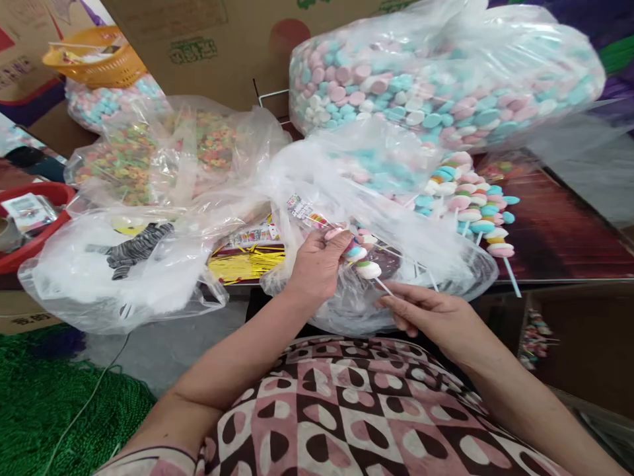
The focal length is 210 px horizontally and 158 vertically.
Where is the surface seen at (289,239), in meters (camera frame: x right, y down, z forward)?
(-0.047, 0.004, 0.334)

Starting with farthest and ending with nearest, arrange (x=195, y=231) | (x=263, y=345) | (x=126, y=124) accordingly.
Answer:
(x=126, y=124) > (x=195, y=231) > (x=263, y=345)

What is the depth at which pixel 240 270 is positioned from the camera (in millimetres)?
338

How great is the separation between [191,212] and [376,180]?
0.319 m

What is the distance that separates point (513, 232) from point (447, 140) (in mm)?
235

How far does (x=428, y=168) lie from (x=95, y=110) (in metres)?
0.777

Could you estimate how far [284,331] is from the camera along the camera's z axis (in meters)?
0.240

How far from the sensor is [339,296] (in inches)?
12.43

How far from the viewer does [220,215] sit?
0.334 meters

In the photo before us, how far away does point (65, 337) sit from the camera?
2.583 feet

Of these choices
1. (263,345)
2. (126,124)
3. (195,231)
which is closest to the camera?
(263,345)

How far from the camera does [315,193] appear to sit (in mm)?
342

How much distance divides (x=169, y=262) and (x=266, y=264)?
0.525ft

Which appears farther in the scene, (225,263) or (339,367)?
(225,263)

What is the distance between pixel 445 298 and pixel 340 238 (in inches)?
5.42

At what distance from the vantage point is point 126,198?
1.363ft

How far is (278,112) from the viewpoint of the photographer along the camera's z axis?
1.895ft

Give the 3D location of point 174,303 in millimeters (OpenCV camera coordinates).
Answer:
(-221, 135, 286)

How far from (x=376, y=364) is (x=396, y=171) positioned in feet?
1.186

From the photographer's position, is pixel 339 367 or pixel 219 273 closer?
pixel 339 367

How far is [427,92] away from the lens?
0.357 metres

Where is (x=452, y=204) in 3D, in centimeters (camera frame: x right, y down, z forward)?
(20.7, -7.1, 37.2)
